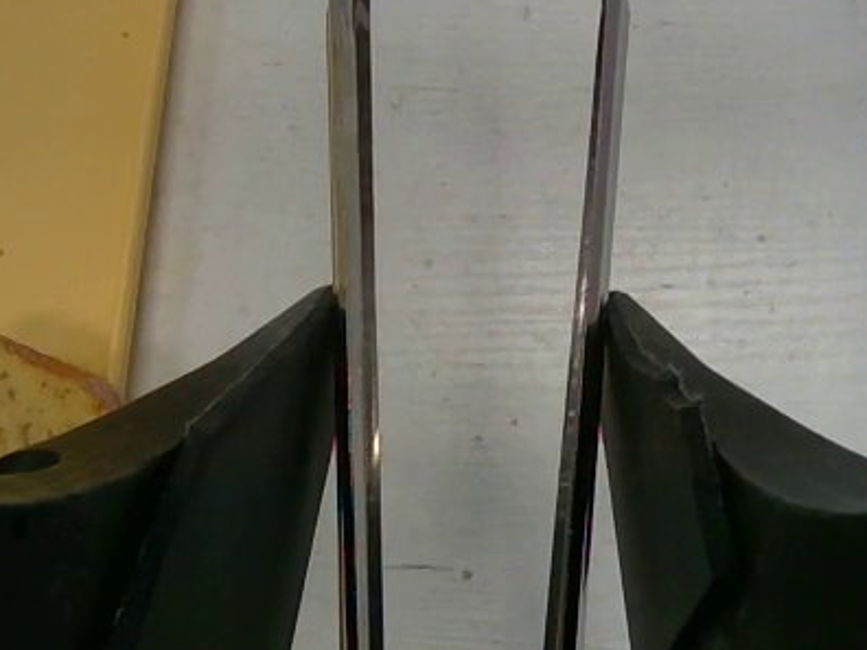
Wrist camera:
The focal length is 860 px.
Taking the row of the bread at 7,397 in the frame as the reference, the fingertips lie above it.
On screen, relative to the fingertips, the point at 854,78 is higher.
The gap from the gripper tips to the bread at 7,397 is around 5.2 inches.
